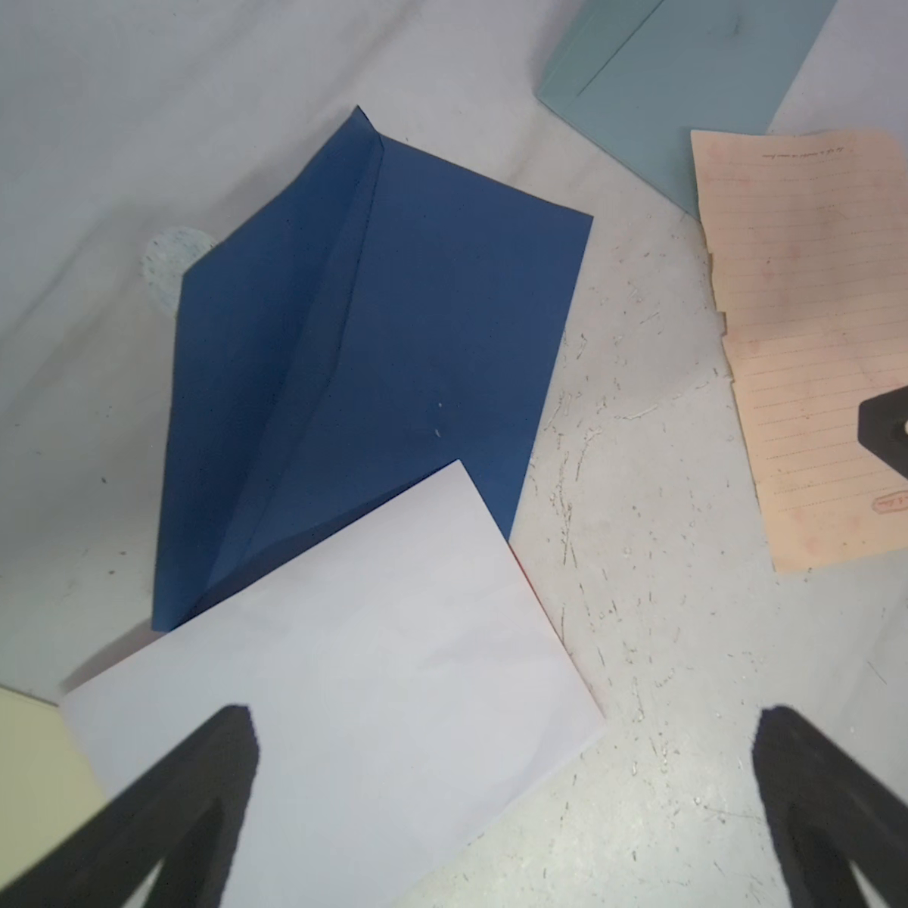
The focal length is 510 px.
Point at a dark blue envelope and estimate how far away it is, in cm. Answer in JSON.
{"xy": [370, 339], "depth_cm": 22.6}
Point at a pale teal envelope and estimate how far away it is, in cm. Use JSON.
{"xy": [670, 87], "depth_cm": 27.5}
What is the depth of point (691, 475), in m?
0.245
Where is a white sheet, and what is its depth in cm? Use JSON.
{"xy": [347, 668], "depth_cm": 20.6}
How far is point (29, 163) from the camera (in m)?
0.215
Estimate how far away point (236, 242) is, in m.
0.177
